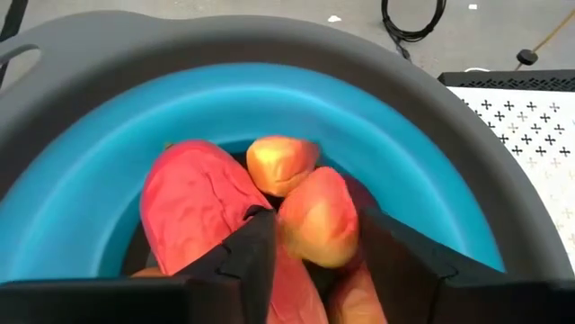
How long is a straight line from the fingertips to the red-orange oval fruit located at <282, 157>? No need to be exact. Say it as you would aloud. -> three centimetres
